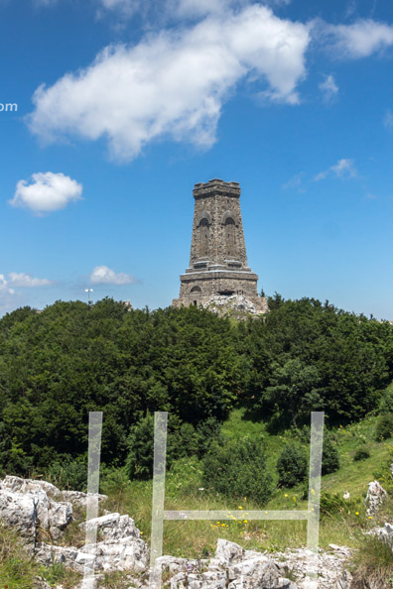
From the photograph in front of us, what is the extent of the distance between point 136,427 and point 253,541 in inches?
641

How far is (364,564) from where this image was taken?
734 centimetres

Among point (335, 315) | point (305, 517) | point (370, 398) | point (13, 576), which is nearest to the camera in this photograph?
point (13, 576)

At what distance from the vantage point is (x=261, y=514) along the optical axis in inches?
436

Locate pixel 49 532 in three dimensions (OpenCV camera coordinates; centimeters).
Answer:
(-229, 368, 790)

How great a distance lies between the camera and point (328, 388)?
26.2m

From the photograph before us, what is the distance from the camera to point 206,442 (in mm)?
25397

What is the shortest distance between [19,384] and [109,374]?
16.2 feet

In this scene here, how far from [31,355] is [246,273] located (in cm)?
2454

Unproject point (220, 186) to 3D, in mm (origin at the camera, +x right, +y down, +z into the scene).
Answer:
(2495, -11129, 50132)

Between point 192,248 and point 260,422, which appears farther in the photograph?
point 192,248

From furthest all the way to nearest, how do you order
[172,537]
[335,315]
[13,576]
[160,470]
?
[335,315] > [160,470] > [172,537] > [13,576]

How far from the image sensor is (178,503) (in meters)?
10.6

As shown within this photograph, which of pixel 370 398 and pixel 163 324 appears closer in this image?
pixel 370 398

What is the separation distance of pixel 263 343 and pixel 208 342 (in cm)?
368

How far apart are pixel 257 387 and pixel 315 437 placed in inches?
336

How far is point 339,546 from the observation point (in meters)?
8.70

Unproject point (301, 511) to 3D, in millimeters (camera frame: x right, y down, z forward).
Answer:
(2217, 4610, 11112)

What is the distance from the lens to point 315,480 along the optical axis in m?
18.6

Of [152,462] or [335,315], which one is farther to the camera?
[335,315]

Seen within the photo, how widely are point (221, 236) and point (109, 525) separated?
141 feet

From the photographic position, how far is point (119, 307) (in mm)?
42835

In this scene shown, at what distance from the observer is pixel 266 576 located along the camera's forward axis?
6578 millimetres
